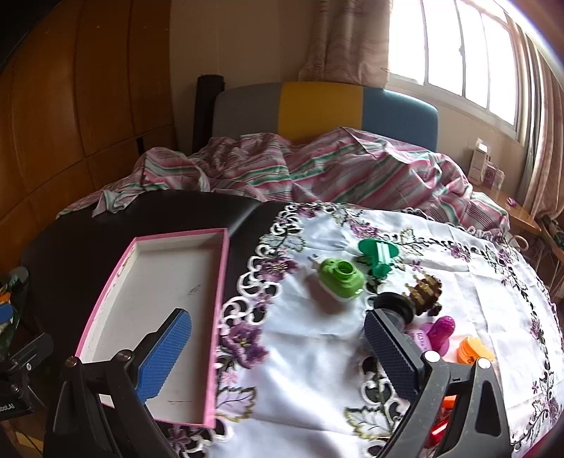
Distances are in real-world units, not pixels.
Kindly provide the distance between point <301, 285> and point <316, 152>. 559 mm
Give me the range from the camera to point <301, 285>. 305 mm
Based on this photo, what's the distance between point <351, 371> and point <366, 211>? 364 mm
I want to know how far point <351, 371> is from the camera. 203 mm
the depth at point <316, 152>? 699 mm
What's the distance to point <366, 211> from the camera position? 465 mm
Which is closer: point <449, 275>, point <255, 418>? point <255, 418>
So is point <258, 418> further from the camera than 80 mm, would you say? yes
